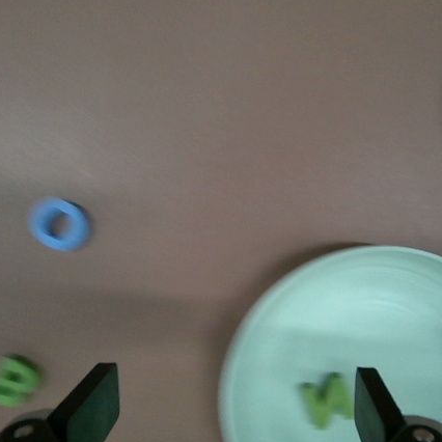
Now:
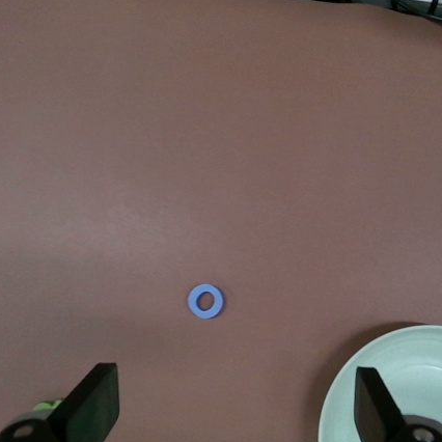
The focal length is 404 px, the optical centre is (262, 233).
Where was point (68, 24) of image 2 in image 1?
out of view
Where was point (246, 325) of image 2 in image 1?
[122, 256]
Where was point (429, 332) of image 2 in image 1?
[376, 255]
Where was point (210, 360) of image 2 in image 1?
[74, 307]
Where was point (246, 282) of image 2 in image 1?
[119, 195]
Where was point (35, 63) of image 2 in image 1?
out of view
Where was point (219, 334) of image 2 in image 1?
[85, 271]
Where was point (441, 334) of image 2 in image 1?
[394, 258]
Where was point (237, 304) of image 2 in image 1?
[107, 227]
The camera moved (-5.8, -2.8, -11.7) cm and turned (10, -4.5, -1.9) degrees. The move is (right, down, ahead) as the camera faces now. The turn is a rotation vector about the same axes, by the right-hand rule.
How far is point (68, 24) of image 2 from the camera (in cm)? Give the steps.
Same point in image 1: out of view, so can't triangulate
Depth by eye ≈ 43.5 cm
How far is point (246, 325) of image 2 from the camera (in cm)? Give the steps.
Same point in image 1: (122, 256)
Lens distortion: small
Corrected for the turn = (122, 256) rotated by (-10, 4.5, 1.9) degrees = (152, 323)
Shift in x = 152 − 246 = -94 px
Pixels from centre = 152 − 262 = -110 px
Depth = (focal length × move right − pixels from centre × move ahead) / shift = (404 × (-5.8) − (-110) × (-11.7)) / (-94) = (-2343.2 − 1287) / (-94) = -3630.2 / (-94) = 38.6 cm
